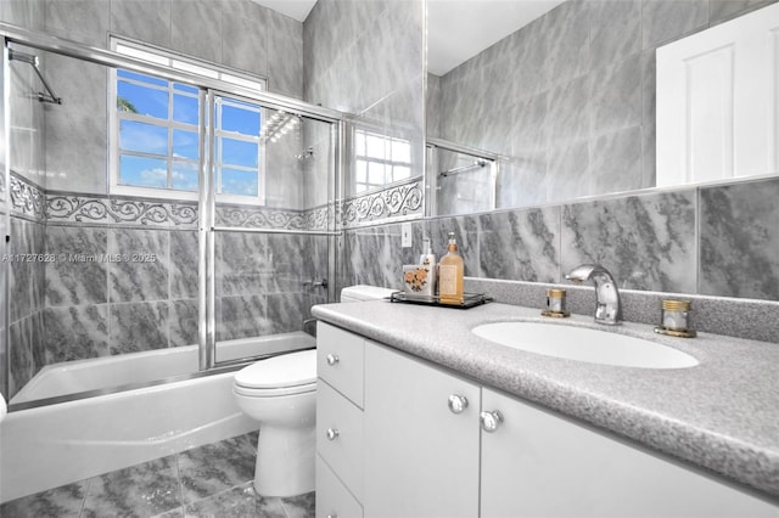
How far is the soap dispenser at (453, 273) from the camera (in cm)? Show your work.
Opposite edges: (451, 232), (451, 304)
Physical span ≈ 23.8 cm
Apparent span = 304 - 232 = 72 px
Focal length ≈ 350 px
Depth = focal length · physical span / apparent span = 350 · 23.8 / 72 = 115.7 cm
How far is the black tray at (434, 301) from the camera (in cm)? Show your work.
Opposite edges: (388, 298), (492, 300)
Physical span ≈ 35.9 cm
Apparent span = √((492 - 388)² + (300 - 298)²) = 104 px
Depth = focal length · physical span / apparent span = 350 · 35.9 / 104 = 120.8 cm
